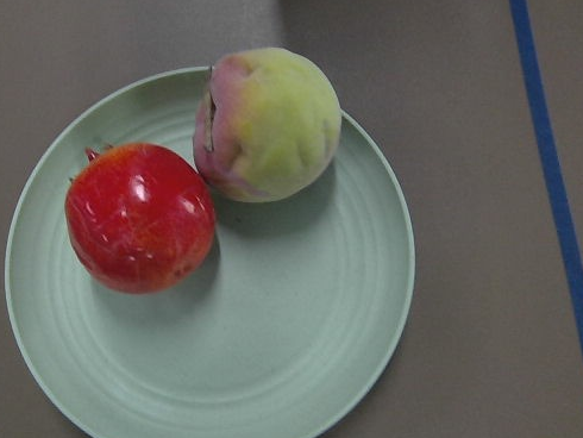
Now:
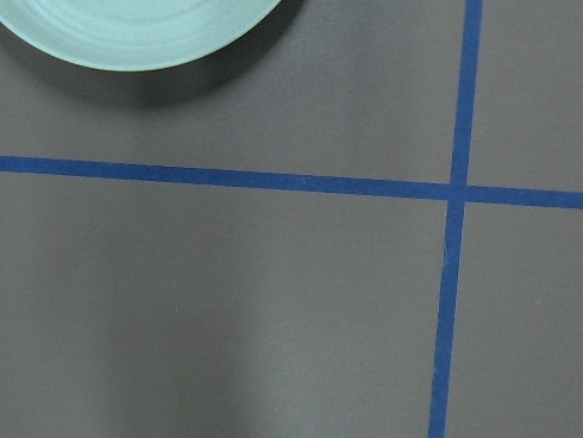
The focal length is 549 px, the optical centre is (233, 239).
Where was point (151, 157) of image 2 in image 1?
out of view
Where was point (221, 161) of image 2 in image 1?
out of view
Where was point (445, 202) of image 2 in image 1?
out of view
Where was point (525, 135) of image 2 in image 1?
out of view
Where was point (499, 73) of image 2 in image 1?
out of view
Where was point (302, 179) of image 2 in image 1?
out of view
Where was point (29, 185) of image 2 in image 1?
out of view
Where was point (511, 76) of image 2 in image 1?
out of view
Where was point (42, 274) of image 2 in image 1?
out of view
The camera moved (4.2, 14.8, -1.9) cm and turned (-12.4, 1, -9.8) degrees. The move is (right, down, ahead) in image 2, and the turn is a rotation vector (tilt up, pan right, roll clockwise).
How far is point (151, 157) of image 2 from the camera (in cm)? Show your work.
In image 1: out of view, so can't triangulate
Depth: about 35.0 cm
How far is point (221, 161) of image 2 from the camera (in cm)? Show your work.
In image 1: out of view, so can't triangulate
Depth: about 34.8 cm
